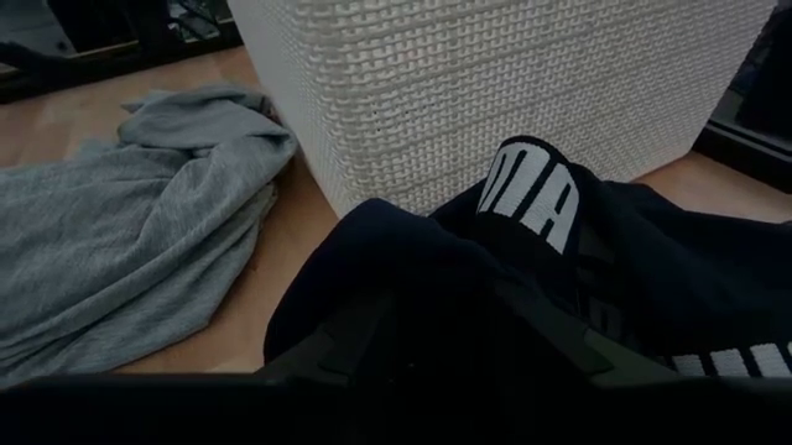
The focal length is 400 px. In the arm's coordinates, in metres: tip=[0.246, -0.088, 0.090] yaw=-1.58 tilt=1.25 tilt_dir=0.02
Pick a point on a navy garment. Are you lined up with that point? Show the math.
Navy garment: at (432, 278)
Where the gripper would land if lowered vertically: (436, 292)
Error right in the picture: about -0.001 m
Error up in the picture: about -0.008 m (as if seen from straight overhead; perspective puts the point's pixel above the landing spot)
Picture right, in the arm's axes = (cos(yaw), sin(yaw)) = (cos(-1.58), sin(-1.58)) = (-0.009, -1.000)
Picture up, in the arm's axes = (-sin(yaw), cos(yaw)) = (1.000, -0.009)
Move = error right * picture right + error up * picture up = -0.001 * (-0.009, -1.000) + (-0.008) * (1.000, -0.009) = (-0.008, 0.001) m
Target = tip + move = (0.246, -0.088) + (-0.008, 0.001) = (0.238, -0.087) m
Length of the move = sqrt((-0.008)^2 + 0.001^2) = 0.008 m
Lined up (within 0.02 m)? 0.008 < 0.02, so yes
